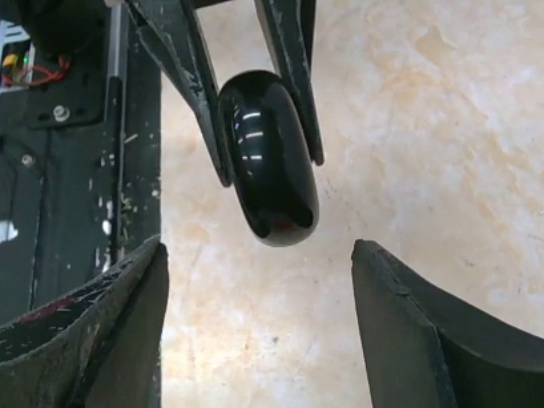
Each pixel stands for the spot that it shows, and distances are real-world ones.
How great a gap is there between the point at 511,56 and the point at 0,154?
449 mm

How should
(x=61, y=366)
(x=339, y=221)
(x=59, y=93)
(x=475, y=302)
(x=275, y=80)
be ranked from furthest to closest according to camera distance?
(x=59, y=93) > (x=339, y=221) > (x=475, y=302) > (x=275, y=80) > (x=61, y=366)

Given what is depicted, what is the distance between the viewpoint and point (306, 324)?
0.38 metres

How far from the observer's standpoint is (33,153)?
45.6cm

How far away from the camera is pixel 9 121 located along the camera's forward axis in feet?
1.54

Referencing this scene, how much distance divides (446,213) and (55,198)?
317mm

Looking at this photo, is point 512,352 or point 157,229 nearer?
point 512,352

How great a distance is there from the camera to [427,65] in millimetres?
436

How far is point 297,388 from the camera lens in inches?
14.39

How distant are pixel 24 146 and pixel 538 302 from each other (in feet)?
1.42

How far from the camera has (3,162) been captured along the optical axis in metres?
0.46

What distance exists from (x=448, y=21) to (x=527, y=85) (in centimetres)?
8.8

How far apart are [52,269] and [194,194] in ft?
0.42

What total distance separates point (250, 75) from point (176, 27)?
25 millimetres

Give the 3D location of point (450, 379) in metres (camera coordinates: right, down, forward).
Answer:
(0.025, 0.025, 0.074)

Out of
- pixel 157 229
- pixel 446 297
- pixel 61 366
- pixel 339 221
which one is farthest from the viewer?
pixel 157 229

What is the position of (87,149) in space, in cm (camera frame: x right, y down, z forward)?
(-16.1, -4.8, 45.3)

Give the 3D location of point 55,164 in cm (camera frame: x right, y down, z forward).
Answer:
(-18.8, -3.5, 45.1)

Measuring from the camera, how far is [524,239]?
1.235 ft

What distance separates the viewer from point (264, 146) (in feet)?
0.43

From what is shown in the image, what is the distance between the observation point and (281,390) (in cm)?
36.7

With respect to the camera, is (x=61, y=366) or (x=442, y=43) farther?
(x=442, y=43)
